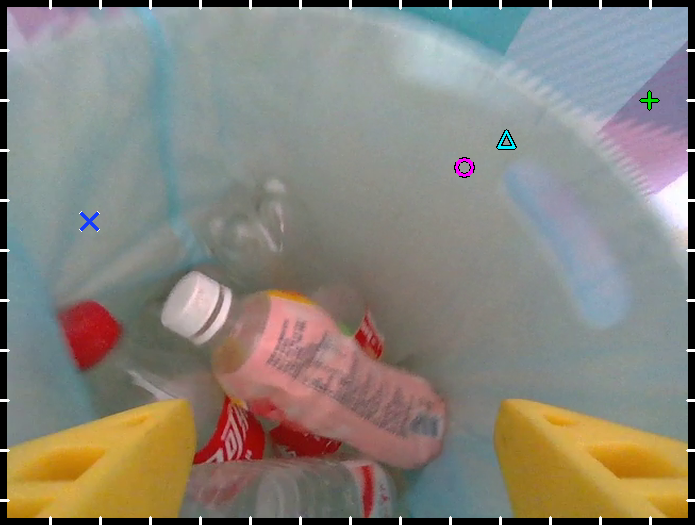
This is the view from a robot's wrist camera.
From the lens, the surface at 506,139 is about 20.4 centimetres away.
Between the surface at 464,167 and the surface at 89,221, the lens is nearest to the surface at 89,221.
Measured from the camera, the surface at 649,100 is 25.0 centimetres away.
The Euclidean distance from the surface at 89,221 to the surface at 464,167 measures 18.4 centimetres.
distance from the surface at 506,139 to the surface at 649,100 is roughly 12.1 centimetres
